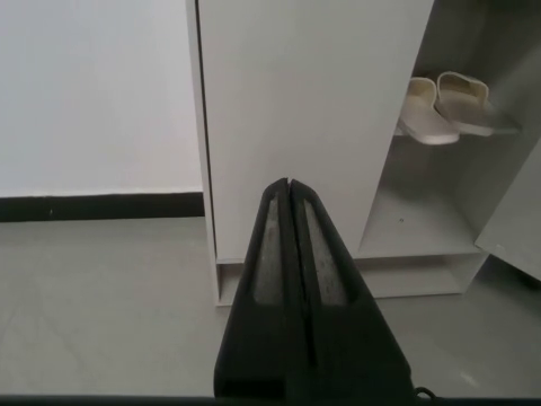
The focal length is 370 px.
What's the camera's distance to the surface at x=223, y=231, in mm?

Roughly 611 mm.

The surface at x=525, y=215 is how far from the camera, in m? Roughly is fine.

Roughly 0.66 m.

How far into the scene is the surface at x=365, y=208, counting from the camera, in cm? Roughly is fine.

Roughly 63 cm from the viewpoint.

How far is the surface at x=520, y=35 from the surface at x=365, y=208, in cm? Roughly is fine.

Looks like 41 cm.

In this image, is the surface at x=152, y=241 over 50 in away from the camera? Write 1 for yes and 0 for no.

0

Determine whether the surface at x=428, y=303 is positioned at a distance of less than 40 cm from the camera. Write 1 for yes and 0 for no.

0

